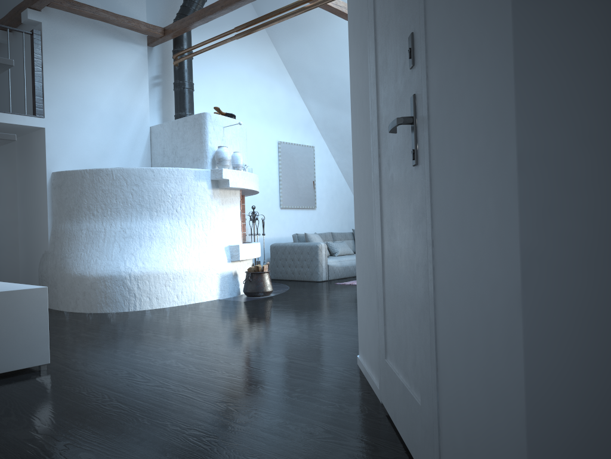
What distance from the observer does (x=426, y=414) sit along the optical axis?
1601 millimetres

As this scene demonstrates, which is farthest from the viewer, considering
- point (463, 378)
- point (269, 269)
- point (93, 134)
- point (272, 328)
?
point (269, 269)

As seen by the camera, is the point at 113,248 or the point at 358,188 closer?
the point at 358,188

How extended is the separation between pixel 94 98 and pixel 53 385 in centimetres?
476

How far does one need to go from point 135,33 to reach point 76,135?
5.60 ft

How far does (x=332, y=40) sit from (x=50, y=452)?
7.96 m

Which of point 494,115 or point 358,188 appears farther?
point 358,188

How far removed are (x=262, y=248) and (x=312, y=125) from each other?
269 centimetres

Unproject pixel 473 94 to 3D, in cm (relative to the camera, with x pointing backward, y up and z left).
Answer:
(-113, 29, -36)

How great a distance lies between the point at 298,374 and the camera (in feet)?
9.67

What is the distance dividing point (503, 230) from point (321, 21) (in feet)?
27.3

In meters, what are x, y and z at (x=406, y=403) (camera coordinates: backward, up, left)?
(-1.87, -0.61, -0.36)

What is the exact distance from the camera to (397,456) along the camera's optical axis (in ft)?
6.05

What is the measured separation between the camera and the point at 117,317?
17.2ft

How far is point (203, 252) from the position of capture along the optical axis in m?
6.33

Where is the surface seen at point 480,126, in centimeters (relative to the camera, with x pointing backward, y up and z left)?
(-110, 21, -36)

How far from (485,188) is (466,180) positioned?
0.11 meters

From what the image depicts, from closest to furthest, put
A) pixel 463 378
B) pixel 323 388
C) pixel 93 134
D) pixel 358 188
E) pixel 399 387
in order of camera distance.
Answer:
pixel 463 378 < pixel 399 387 < pixel 323 388 < pixel 358 188 < pixel 93 134

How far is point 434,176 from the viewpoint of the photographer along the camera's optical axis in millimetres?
1453

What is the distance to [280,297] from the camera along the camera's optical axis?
252 inches

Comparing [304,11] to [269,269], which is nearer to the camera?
[304,11]

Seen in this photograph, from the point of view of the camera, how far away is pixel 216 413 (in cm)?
235

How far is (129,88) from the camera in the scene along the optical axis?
23.2 feet
